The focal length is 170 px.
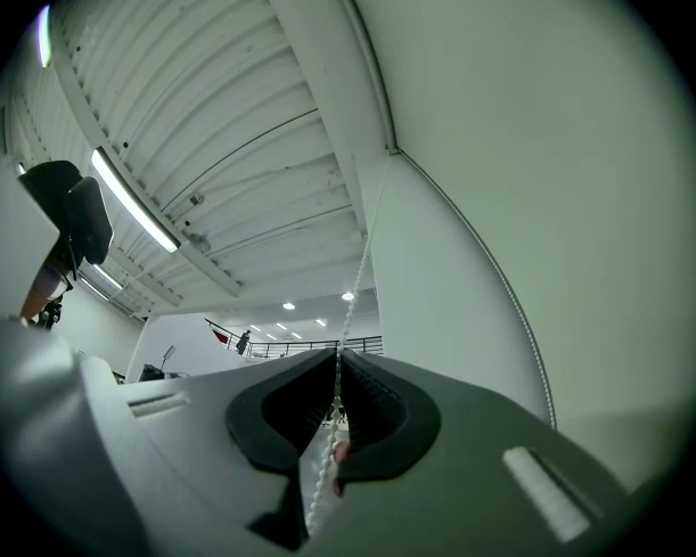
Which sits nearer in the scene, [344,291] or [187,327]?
[344,291]

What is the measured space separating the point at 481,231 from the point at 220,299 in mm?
2755

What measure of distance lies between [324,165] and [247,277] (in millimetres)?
1644

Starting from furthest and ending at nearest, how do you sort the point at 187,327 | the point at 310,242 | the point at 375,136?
the point at 187,327
the point at 310,242
the point at 375,136

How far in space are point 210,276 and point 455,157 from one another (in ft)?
7.641

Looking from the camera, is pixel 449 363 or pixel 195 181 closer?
pixel 449 363

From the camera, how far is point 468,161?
0.664ft

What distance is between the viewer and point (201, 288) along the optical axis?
2.195 meters

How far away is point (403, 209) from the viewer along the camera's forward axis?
0.371 meters

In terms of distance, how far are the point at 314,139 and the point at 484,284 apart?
43.78 inches

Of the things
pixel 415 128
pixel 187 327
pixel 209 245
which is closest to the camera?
pixel 415 128

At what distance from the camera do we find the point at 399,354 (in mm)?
204

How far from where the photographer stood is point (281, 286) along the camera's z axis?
189.2 centimetres

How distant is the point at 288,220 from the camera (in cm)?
132.4

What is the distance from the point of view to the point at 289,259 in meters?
1.698

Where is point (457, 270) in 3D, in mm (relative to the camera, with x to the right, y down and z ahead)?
(170, -11, 241)

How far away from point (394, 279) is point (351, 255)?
55.16 inches

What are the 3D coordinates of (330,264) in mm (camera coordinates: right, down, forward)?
(-177, -142, 1762)

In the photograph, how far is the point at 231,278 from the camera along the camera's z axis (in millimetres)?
1966

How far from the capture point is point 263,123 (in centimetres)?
72.1

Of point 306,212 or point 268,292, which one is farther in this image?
point 268,292

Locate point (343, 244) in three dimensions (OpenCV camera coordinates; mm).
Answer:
(-41, -314, 1545)

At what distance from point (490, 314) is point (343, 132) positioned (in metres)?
0.955
